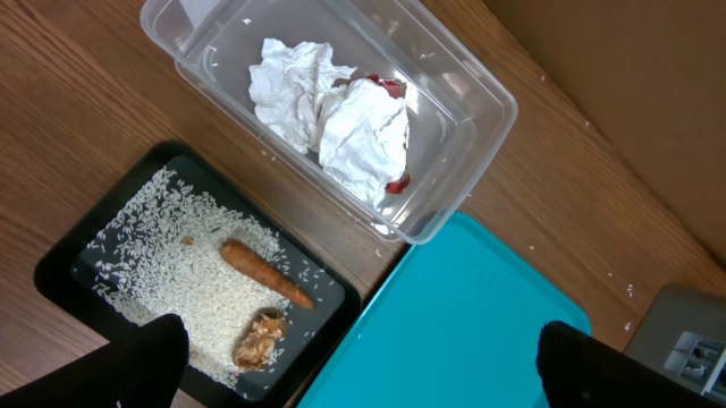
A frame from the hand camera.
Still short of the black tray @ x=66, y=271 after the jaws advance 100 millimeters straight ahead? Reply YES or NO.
YES.

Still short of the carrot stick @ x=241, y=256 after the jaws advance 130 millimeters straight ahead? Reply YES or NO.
YES.

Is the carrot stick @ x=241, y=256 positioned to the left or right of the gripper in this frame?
Left.

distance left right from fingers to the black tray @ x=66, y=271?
Left: 11.7 inches.

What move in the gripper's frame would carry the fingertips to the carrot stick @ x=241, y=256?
Left: 5.1 inches, down: 5.7 inches and forward: 9.8 inches.

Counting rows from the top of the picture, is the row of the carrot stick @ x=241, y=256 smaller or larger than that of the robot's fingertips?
Smaller.

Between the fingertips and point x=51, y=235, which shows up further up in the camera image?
Point x=51, y=235.

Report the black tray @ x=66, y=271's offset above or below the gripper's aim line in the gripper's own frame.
Down: 5.8 inches.

